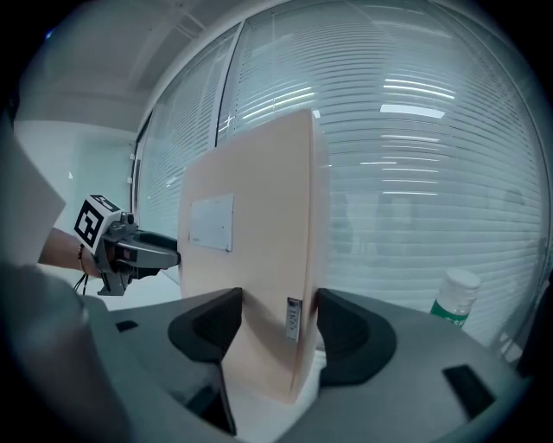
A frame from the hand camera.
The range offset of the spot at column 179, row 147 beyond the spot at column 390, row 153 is 11.1 inches.
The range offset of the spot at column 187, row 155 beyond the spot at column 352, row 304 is 13.9 inches.
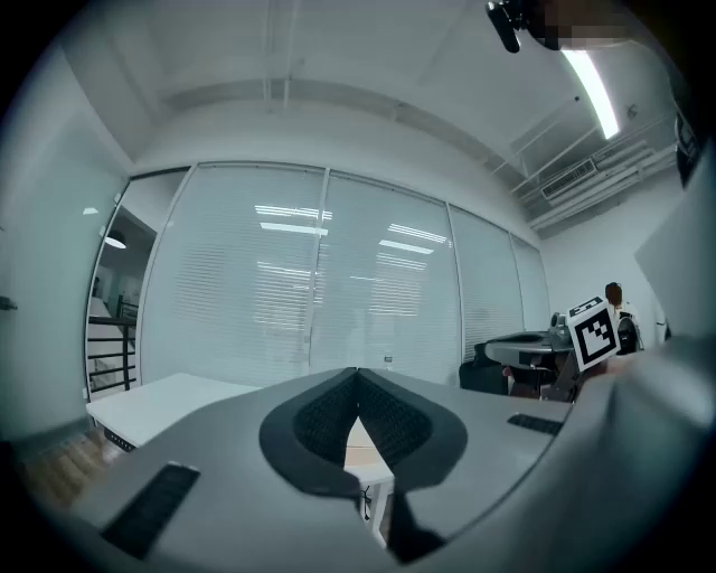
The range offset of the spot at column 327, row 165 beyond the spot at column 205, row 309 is 15.8 inches.
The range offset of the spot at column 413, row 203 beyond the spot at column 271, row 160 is 11.8 inches.
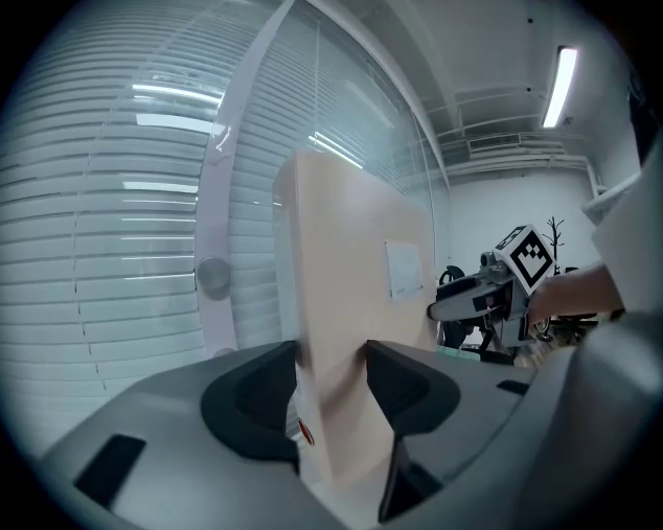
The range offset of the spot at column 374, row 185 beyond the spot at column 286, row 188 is 1.0 inches.
